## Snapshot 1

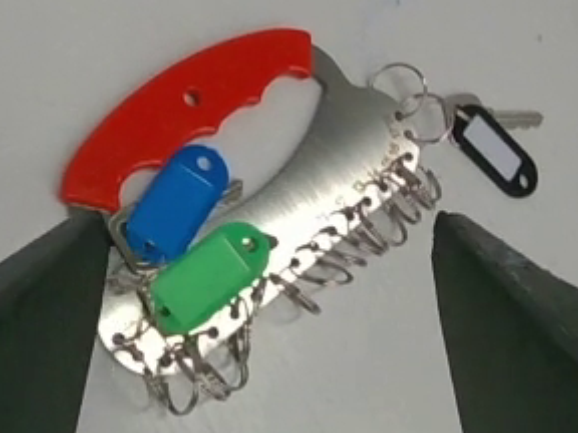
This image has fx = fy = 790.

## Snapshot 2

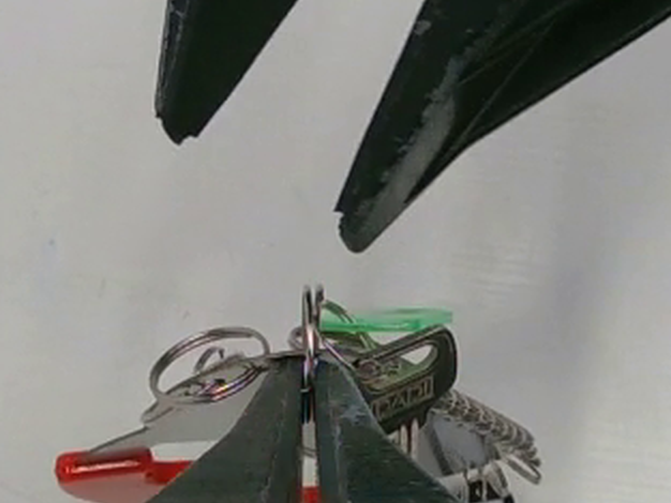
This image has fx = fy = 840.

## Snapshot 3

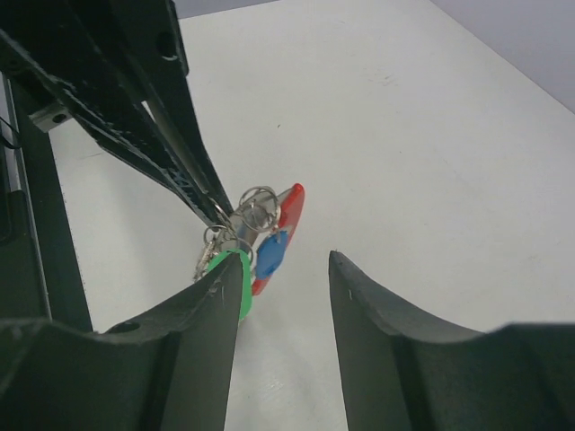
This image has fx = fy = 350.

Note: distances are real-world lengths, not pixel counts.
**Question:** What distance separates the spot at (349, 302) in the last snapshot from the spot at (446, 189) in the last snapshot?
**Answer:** 37.8 centimetres

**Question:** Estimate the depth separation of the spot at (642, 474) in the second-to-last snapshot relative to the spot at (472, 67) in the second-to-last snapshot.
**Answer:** 18.8 centimetres

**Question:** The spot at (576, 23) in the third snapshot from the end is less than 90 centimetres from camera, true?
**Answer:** yes

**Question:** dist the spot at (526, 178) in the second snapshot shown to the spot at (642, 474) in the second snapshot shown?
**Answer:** 13.2 centimetres

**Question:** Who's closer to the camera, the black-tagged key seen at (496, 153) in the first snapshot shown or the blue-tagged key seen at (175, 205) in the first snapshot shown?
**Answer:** the blue-tagged key

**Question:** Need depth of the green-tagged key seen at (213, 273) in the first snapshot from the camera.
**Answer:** 27.0 centimetres

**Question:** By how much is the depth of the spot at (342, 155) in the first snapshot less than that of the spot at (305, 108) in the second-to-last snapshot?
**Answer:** 9.5 centimetres

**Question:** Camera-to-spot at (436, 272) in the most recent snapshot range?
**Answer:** 37.2 centimetres

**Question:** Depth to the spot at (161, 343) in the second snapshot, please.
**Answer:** 36.0 centimetres

